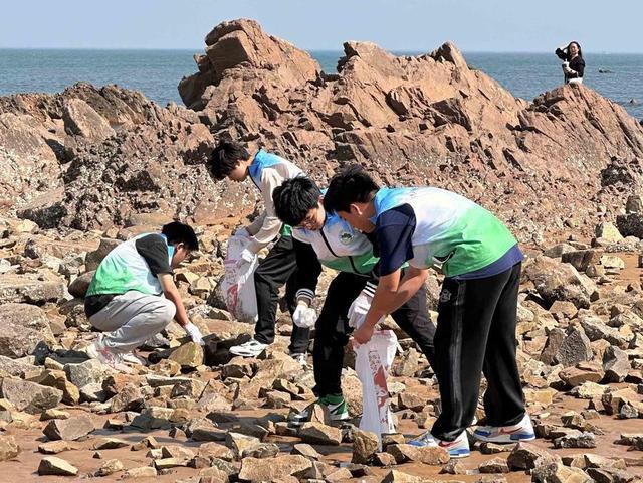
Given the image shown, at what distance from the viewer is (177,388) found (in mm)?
15305

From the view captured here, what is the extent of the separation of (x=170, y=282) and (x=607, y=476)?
21.4 feet

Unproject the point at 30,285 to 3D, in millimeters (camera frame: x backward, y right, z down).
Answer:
(-21453, -2501, 376)

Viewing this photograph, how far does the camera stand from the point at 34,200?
3497cm

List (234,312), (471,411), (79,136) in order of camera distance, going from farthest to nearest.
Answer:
(79,136), (234,312), (471,411)

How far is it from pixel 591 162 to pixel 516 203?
17.5 feet

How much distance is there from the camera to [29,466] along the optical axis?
12.3 m

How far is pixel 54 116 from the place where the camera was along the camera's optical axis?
54937mm

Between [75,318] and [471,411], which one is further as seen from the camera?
[75,318]

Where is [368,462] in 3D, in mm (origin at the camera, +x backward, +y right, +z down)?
(-12078, 226, 1068)

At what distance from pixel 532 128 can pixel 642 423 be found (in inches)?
1024

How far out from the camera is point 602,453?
12.3 metres

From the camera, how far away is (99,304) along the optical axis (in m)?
17.1

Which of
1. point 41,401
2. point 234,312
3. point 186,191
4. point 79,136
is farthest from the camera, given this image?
point 79,136

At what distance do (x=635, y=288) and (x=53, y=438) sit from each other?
40.7 feet

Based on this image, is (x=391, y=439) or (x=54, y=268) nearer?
(x=391, y=439)

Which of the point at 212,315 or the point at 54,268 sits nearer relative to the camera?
the point at 212,315

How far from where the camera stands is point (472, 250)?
38.9ft

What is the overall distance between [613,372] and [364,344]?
141 inches

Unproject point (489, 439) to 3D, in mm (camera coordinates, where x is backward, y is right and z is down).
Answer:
(-12820, 865, 1014)

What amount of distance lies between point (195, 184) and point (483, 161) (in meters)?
5.21

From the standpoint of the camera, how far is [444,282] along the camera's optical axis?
12266 millimetres

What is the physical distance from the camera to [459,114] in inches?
1492
